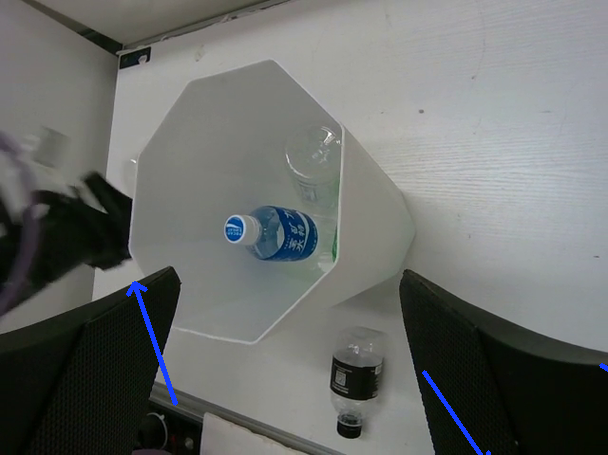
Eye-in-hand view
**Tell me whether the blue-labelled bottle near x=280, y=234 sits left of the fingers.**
yes

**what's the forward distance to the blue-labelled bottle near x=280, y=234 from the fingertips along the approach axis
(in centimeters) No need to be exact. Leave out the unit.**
17

